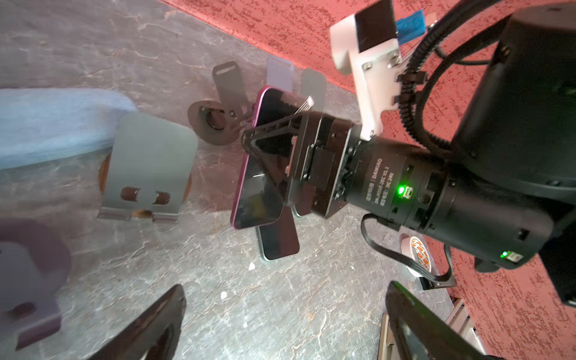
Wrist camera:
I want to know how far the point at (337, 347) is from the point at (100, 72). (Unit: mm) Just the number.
496

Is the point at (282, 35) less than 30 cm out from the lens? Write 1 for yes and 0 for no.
0

